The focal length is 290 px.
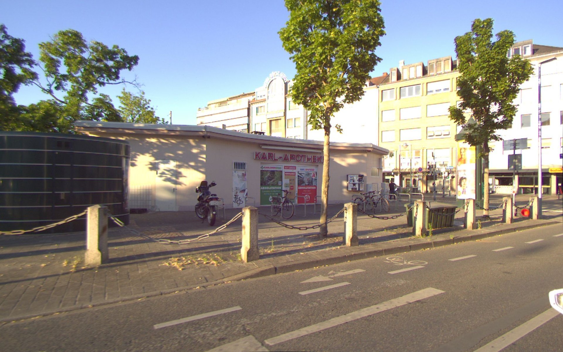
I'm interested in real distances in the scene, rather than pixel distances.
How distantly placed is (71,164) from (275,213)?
7.37m

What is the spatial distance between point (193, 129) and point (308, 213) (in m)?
6.69

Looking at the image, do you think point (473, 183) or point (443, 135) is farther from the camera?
point (443, 135)

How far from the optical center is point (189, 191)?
46.5 ft

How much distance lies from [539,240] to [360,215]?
18.6ft

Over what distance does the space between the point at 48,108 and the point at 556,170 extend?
56.7m

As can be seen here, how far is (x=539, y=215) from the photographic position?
13.0 meters

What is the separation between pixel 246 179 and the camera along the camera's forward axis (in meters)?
16.4

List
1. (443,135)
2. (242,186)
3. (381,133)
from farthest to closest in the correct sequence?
1. (381,133)
2. (443,135)
3. (242,186)

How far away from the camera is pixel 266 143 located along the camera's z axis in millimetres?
16976

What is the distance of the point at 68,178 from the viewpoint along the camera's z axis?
26.5 feet

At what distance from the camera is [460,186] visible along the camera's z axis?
17.4m

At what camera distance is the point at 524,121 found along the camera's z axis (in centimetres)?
4198

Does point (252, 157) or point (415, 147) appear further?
point (415, 147)

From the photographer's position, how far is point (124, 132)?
13579 millimetres

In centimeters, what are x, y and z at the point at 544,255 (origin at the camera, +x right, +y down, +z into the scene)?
(570, 163, 632)

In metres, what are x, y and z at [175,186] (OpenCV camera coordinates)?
(-5.26, 0.38, 14.03)

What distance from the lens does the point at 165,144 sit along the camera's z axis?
1394cm

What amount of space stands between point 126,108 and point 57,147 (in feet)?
68.4

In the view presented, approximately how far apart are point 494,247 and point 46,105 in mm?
22664

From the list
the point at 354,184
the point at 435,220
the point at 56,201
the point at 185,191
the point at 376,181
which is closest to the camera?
the point at 56,201

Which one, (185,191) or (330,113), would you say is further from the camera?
(185,191)

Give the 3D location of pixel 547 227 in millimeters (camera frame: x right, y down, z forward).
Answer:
(9485, 1689, 10359)
